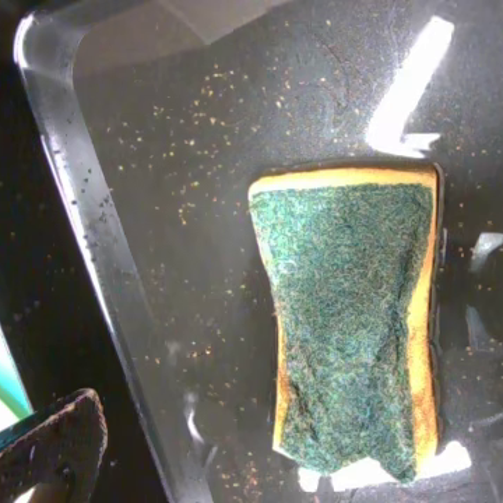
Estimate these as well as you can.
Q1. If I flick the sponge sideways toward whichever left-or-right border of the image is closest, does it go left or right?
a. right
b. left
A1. a

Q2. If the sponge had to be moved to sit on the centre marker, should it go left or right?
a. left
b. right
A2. a

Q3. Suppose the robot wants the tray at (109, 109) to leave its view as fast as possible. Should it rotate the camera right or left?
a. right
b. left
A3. a

